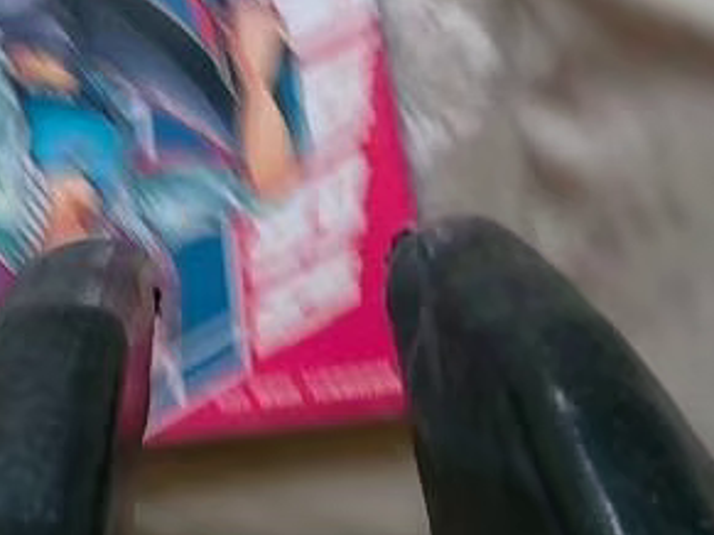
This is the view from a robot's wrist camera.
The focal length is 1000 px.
Q: Tell me the distance from the camera to point <349, 288>. Give it in centimetres.
A: 27.3 cm.
Q: Is it the case that point <20, 322> is closer to the camera than point <204, 285>? (yes/no)
A: Yes.
Q: For this photo, is point <572, 408> or the comic book at <136, 57> closer to the camera?
A: Point <572, 408>.
Q: At what distance from the camera does point <526, 347> appear in centimetres?
A: 7.3 cm.
